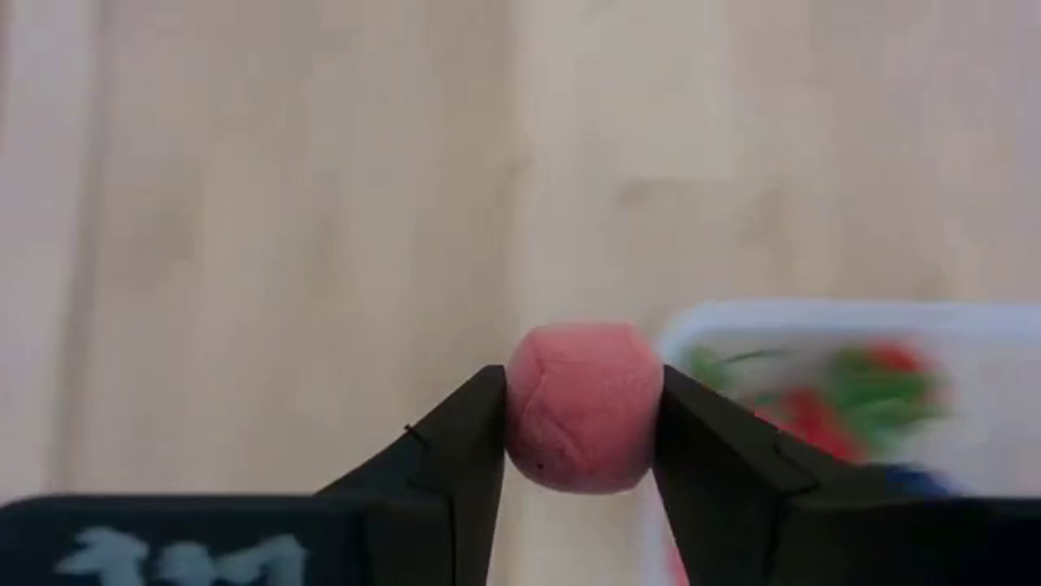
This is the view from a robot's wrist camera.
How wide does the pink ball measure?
2.6 cm
